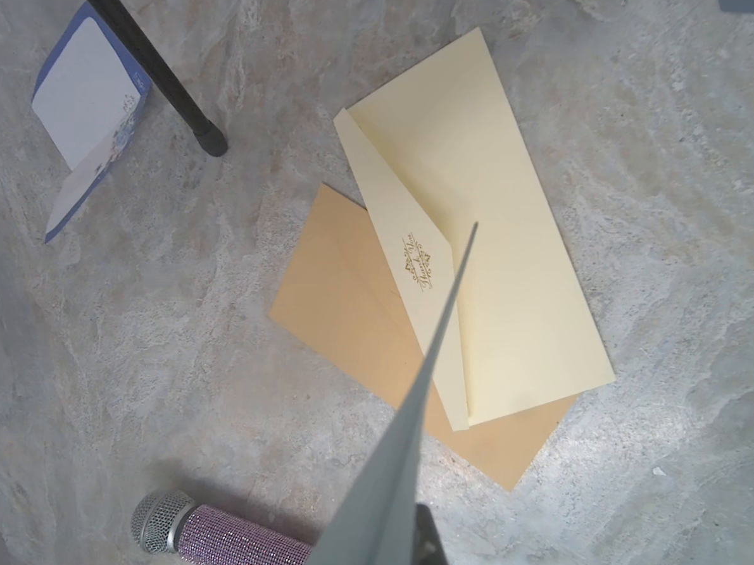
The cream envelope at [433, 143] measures 0.112m across.
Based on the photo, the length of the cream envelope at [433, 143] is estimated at 0.224m.
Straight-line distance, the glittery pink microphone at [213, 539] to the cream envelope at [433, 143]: 0.341m.
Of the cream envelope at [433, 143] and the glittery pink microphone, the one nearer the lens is the cream envelope.
